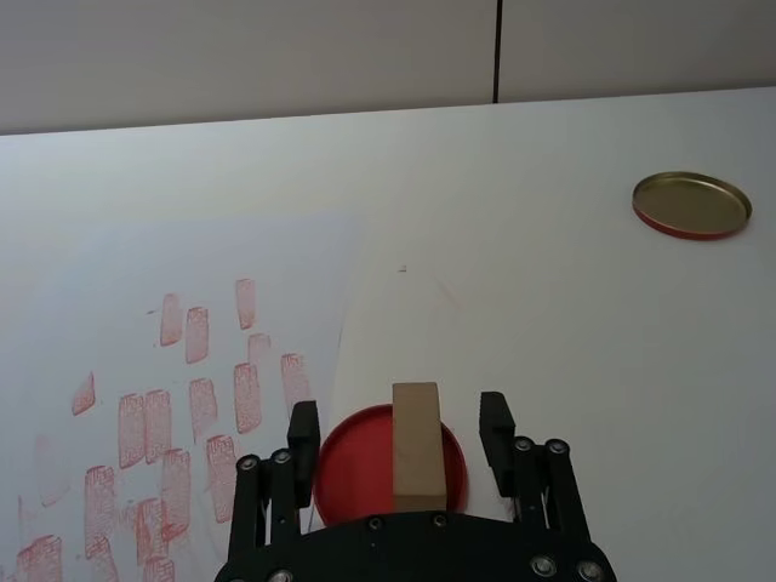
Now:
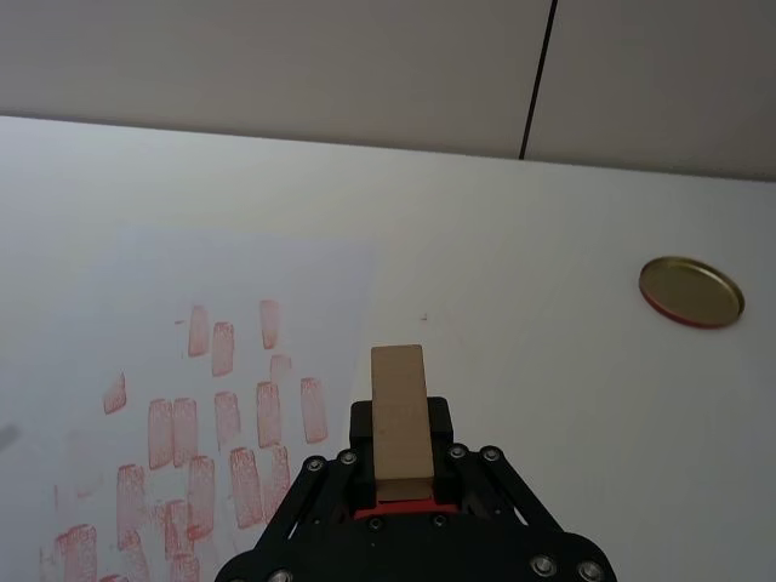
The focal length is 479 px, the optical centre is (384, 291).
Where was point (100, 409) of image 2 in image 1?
[67, 411]
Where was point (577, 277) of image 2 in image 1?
[566, 210]
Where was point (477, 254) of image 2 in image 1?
[456, 203]
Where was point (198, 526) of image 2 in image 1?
[172, 525]
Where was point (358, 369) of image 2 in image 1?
[338, 335]
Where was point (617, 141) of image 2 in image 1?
[592, 70]
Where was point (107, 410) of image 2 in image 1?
[75, 411]
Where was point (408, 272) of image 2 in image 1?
[384, 232]
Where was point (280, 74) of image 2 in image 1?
[230, 56]
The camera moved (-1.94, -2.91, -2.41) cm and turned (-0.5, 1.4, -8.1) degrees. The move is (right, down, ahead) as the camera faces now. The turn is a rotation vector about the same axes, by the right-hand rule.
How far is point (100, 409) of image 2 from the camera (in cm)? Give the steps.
Same point in image 1: (67, 411)
Lens distortion: small
Corrected for the turn = (67, 411) rotated by (0.5, -1.4, 8.1) degrees = (37, 361)
Shift in x = 37 - 100 = -63 px
Pixels from centre = 37 - 384 = -347 px
Depth = (focal length * move right - pixels from centre * move ahead) / shift = (479 * (-1.94) - (-347) * (-2.41)) / (-63) = (-929.26 - 836.27) / (-63) = -1765.53 / (-63) = 28.0 cm
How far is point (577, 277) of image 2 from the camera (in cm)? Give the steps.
Same point in image 1: (566, 210)
Lens distortion: small
Corrected for the turn = (566, 210) rotated by (0.5, -1.4, 8.1) degrees = (563, 232)
Shift in y = 232 - 277 = -45 px
Pixels from centre = 232 - 291 = -59 px
Depth = (focal length * move down - pixels from centre * move ahead) / shift = (479 * (-2.91) - (-59) * (-2.41)) / (-45) = (-1393.89 - 142.19) / (-45) = -1536.08 / (-45) = 34.1 cm
